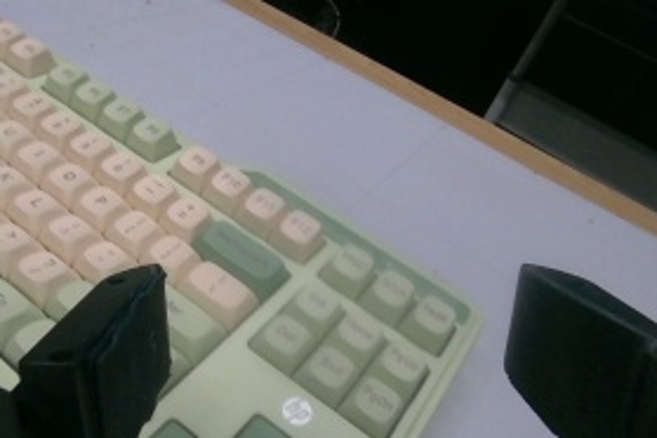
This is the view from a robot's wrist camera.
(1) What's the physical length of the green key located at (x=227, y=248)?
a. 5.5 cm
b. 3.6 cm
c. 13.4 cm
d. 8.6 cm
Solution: b
